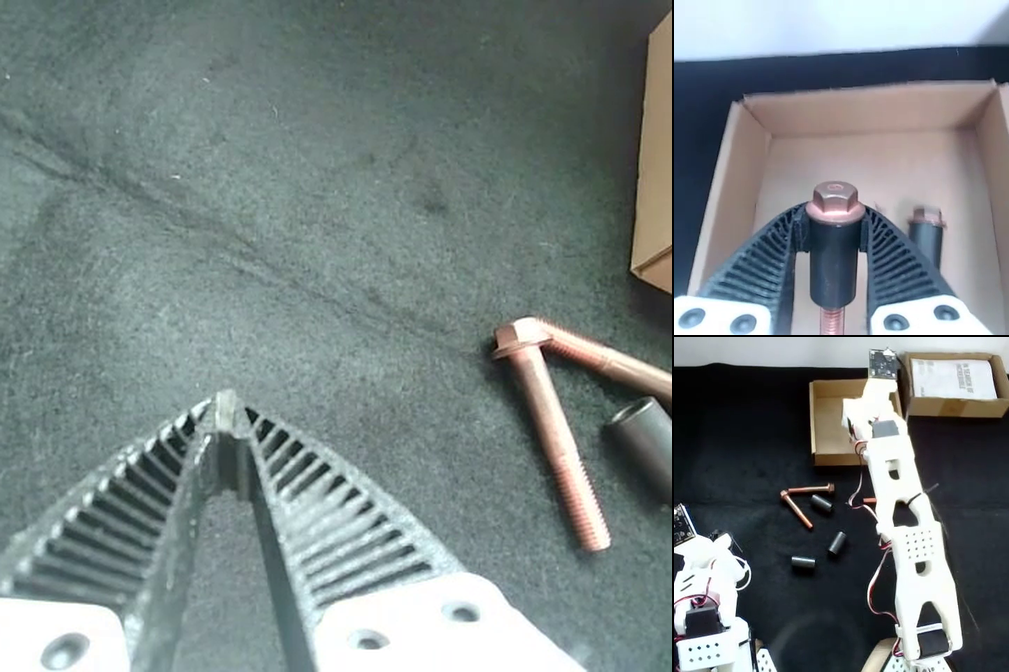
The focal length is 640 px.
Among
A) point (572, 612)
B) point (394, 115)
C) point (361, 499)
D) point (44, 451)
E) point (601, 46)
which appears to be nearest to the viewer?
point (361, 499)

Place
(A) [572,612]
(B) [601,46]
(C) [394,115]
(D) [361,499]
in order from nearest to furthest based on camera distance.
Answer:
(D) [361,499] < (A) [572,612] < (C) [394,115] < (B) [601,46]

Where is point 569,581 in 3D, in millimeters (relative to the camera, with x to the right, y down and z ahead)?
(68, 72, 194)

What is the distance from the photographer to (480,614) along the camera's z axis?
7.7cm

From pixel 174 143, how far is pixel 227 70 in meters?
0.039

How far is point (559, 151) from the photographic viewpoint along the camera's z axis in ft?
0.872

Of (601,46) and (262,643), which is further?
(601,46)

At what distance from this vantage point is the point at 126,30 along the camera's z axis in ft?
0.687

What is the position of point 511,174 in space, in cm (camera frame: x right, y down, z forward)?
(6.8, -6.2, 25.1)

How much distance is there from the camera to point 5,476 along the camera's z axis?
14.7 cm

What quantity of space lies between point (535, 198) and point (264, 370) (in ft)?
0.440

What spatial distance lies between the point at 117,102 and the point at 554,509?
186mm

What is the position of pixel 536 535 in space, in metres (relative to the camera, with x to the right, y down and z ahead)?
(0.059, 0.059, 0.195)

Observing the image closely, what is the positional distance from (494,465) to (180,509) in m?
0.126

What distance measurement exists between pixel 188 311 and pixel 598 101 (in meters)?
0.215

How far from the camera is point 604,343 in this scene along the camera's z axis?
23.4 cm

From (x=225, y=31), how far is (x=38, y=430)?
6.09 inches

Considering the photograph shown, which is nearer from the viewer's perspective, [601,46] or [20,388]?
[20,388]

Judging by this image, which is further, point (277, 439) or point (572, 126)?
point (572, 126)

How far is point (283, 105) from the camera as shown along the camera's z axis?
0.729 ft

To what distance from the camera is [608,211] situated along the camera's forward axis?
0.864 ft

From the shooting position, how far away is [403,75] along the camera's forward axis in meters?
0.250

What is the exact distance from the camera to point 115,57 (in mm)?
203
